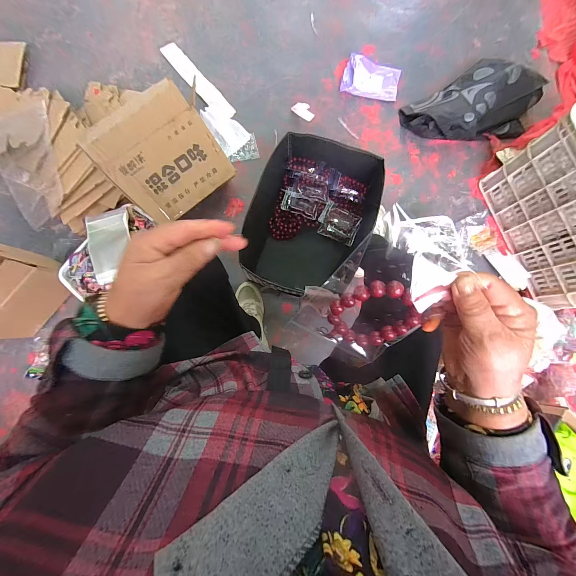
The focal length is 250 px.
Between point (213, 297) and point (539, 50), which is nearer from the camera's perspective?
point (213, 297)

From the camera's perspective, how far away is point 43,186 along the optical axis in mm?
746

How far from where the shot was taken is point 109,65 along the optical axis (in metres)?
0.931

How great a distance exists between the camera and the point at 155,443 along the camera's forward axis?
0.199 metres

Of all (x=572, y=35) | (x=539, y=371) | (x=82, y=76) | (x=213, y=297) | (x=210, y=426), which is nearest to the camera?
(x=210, y=426)

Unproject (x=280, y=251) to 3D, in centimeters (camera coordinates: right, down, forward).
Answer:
(-2.3, -11.7, 82.0)

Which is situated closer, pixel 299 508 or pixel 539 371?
pixel 299 508

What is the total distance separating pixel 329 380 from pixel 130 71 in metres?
1.252

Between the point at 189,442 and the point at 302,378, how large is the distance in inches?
6.09

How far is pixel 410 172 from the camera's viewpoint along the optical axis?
35.28 inches

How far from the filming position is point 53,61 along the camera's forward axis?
3.014ft

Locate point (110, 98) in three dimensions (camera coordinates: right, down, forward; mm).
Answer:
(-578, -615, 828)

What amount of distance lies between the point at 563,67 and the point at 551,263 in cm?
89.1

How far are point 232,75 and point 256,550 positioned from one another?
1233 millimetres

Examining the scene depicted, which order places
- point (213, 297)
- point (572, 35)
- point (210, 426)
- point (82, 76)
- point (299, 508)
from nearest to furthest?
point (299, 508) → point (210, 426) → point (213, 297) → point (82, 76) → point (572, 35)

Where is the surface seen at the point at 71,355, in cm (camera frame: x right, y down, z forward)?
(-18.1, 5.7, 21.2)

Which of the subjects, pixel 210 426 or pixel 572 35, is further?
pixel 572 35

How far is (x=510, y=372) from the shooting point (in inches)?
8.28

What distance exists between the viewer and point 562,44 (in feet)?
3.375

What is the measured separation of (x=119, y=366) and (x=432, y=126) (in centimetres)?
106.7

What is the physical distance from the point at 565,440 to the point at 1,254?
1467mm

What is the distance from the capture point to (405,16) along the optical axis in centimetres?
102.5

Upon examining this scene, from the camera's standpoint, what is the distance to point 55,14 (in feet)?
3.176
